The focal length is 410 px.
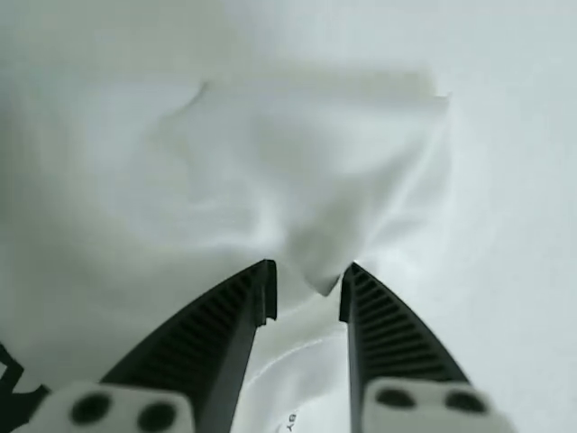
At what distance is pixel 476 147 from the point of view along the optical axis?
0.416ft

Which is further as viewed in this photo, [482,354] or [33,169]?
[482,354]

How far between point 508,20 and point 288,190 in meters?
0.077

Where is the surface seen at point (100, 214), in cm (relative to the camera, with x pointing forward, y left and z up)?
(13.1, 5.8, -0.1)

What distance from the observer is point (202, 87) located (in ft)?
0.401

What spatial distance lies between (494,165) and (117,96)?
11.6cm

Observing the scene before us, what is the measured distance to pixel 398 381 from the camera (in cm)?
8.0

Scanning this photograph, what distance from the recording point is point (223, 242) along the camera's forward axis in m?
0.136

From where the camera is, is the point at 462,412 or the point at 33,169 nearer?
the point at 462,412

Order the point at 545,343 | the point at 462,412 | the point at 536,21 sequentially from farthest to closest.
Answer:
the point at 545,343, the point at 536,21, the point at 462,412

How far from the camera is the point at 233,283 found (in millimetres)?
120

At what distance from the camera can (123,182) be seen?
5.05 inches

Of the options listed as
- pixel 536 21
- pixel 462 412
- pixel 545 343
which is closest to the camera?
pixel 462 412

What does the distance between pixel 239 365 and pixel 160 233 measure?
0.170 feet

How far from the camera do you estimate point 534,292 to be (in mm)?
150

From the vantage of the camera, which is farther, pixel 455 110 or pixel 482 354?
pixel 482 354

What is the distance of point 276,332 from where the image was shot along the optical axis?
0.145 m

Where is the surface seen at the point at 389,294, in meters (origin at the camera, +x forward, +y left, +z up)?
(0.112, -0.029, -0.023)

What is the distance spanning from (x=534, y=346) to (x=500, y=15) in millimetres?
125

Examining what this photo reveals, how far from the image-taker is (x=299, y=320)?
14.4 cm

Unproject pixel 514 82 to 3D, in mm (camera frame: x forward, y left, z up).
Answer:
(118, -66, 37)

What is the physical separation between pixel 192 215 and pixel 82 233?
0.119 ft

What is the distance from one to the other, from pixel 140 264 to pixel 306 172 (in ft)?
0.210
